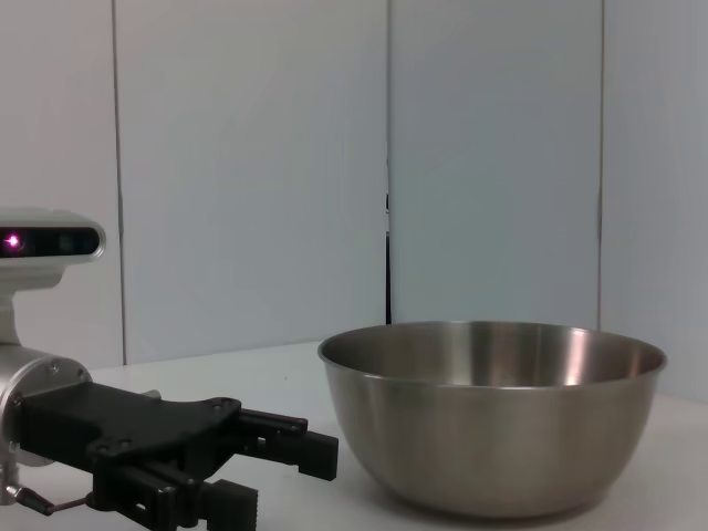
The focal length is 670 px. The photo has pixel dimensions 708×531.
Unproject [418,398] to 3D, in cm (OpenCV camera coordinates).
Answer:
(2.9, 6.8, 34.4)

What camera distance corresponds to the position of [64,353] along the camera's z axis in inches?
31.24

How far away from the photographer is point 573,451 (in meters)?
0.348

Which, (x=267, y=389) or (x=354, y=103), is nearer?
(x=267, y=389)

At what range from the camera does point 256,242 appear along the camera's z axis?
2.997 feet

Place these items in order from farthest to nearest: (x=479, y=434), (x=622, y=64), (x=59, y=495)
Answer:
(x=622, y=64), (x=59, y=495), (x=479, y=434)

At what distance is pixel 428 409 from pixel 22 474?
30.2 centimetres

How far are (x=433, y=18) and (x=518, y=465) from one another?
2.394 feet

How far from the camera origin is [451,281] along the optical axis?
925mm

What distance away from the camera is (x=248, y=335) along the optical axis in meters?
0.919

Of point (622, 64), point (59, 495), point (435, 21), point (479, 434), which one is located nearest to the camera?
point (479, 434)

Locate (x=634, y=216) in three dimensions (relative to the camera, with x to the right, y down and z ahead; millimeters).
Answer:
(275, -51, 679)

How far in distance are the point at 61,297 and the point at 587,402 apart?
2.112 ft

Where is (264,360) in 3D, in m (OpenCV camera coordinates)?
(-0.123, 0.119, 0.856)

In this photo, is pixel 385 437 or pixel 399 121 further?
pixel 399 121

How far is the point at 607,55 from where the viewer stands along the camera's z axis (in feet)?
2.280

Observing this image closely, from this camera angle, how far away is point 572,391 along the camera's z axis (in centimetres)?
33.7

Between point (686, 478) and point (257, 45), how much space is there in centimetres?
71.1

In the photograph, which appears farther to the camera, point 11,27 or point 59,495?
point 11,27

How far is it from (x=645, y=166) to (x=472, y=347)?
29.7 cm

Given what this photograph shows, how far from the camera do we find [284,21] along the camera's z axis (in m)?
0.909

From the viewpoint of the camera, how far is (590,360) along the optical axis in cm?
45.5
